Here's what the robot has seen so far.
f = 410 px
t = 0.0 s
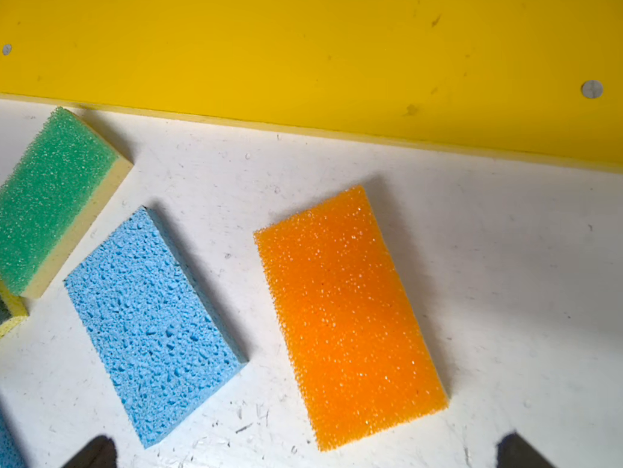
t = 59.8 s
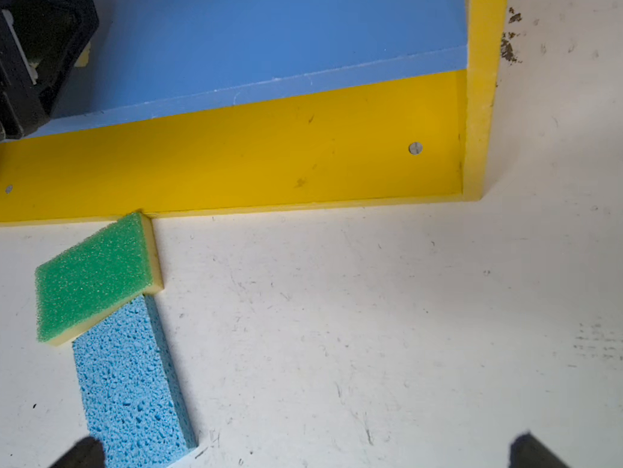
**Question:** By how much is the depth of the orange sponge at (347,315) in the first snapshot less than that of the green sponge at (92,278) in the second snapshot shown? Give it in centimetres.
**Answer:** 13.2 cm

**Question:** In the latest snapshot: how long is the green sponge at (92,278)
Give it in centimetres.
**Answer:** about 11.9 cm

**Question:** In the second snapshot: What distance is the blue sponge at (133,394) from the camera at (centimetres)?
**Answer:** about 30.4 cm

